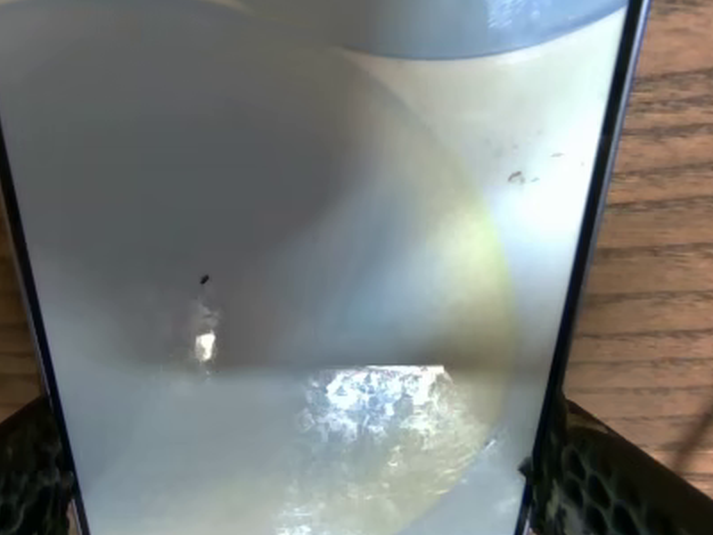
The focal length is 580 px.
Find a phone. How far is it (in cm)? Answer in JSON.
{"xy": [302, 81], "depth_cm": 6.4}
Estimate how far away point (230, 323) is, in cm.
7.6
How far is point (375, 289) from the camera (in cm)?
7.4
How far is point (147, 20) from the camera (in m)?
0.06
